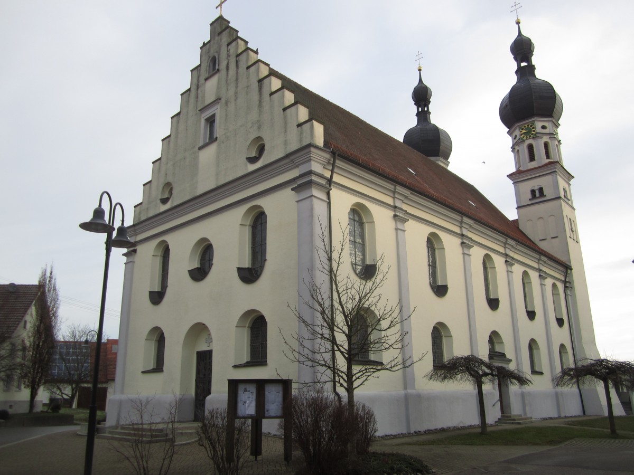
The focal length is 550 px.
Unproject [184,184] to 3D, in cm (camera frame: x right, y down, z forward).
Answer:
(-506, -201, 2114)

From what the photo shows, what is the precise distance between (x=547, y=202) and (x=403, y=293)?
21190mm

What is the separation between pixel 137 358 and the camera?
825 inches

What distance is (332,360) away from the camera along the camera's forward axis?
43.4 feet

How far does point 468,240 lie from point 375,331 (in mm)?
8085

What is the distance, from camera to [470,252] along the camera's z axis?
2341cm

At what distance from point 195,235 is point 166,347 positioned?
4105mm

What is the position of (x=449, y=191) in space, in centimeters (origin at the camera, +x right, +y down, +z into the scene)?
(640, -220, 2662)

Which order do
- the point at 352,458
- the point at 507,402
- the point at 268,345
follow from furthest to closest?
the point at 507,402 > the point at 268,345 > the point at 352,458

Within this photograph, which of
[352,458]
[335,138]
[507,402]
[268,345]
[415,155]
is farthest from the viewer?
[415,155]

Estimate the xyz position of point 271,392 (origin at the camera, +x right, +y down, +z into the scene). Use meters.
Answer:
(-0.94, 3.19, 11.34)

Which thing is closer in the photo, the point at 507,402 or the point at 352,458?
the point at 352,458

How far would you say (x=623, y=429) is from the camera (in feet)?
65.7

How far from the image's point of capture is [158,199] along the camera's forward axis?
2241 cm

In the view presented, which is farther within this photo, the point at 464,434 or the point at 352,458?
the point at 464,434

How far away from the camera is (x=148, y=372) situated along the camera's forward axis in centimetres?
2008

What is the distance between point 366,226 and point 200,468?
391 inches

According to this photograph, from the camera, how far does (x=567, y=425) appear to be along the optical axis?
21.2m

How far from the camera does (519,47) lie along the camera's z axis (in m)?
38.2

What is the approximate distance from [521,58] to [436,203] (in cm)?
2213

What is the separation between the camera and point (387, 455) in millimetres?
10523

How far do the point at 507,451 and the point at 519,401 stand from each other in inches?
457

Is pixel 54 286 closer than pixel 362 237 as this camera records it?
No
